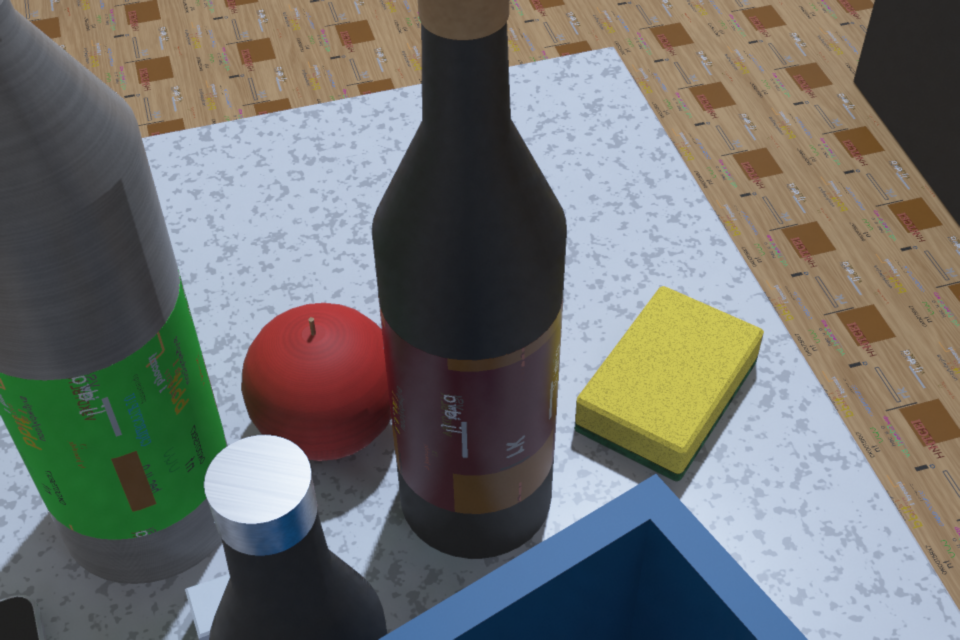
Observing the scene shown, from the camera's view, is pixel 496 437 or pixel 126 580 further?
pixel 126 580

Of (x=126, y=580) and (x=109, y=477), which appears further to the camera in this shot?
(x=126, y=580)

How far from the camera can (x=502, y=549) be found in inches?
23.46

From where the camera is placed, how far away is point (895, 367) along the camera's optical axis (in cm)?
144.3

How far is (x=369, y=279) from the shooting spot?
721mm

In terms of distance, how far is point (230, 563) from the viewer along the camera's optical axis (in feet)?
1.213

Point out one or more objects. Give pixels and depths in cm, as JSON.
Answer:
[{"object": "bottle", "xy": [471, 298], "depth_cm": 45.9}]

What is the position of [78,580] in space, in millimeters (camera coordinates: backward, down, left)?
(-593, 124, 191)

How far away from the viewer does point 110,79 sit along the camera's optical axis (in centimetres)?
181.6

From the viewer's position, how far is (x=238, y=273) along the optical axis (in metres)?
0.725

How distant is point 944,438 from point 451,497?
972 mm

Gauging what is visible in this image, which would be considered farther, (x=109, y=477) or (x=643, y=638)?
(x=109, y=477)

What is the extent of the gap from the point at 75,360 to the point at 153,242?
53 mm

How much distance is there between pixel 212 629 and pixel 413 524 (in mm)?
194

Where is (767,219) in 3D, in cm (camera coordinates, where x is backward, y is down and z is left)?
(-160.8, -13.0, -37.1)

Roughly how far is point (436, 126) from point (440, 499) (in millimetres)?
200

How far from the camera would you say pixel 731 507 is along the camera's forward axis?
2.020 ft

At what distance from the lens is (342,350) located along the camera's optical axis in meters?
0.593
